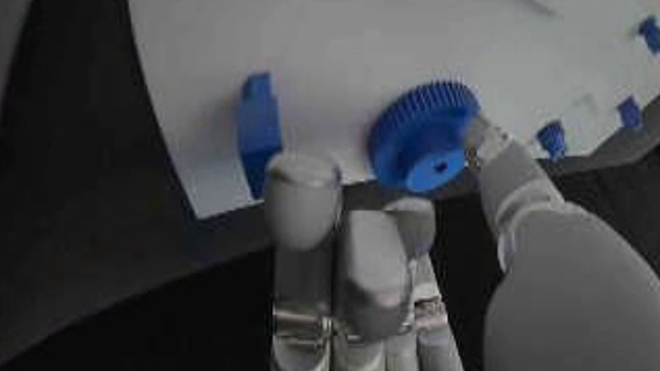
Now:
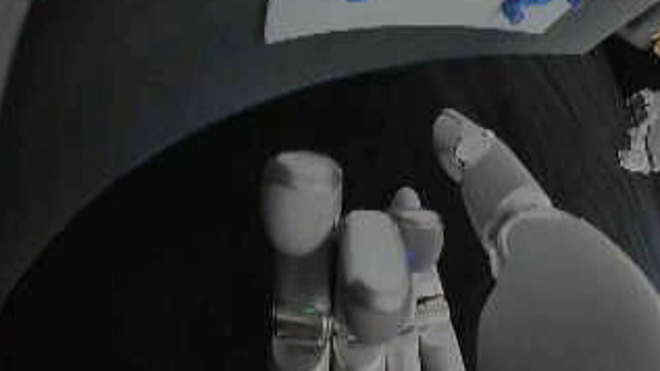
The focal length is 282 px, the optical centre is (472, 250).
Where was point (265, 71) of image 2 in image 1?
[222, 236]
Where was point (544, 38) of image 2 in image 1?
[591, 158]
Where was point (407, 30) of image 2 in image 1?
hidden
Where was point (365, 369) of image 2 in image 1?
moved
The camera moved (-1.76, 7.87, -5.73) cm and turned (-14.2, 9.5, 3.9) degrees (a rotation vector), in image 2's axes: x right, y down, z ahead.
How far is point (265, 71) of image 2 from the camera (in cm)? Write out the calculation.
Same point in image 1: (222, 236)
Lens distortion: too large to triangulate
Depth by eye ≈ 15.3 cm
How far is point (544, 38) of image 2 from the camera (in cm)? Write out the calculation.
Same point in image 1: (591, 158)
Lens distortion: too large to triangulate
Depth by eye ≈ 44.0 cm
